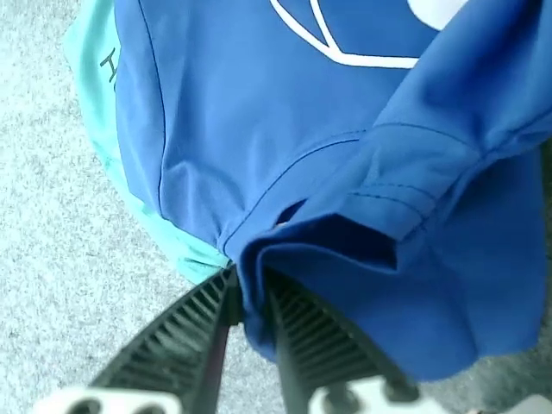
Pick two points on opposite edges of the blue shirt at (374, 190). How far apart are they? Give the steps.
True size ~ 20.0 cm
Endpoints: (131, 190), (541, 190)
Apparent size = 541 - 131 = 410 px
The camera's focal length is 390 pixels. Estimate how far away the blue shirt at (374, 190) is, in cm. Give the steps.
Distance from the camera = focal length * true size / apparent size = 390 * 20.0 / 410 = 19.0 cm
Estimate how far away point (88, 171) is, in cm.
31.0
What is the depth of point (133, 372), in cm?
8.2
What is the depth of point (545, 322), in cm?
16.7
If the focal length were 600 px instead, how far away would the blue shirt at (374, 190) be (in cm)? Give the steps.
Distance from the camera = focal length * true size / apparent size = 600 * 20.0 / 410 = 29.3 cm
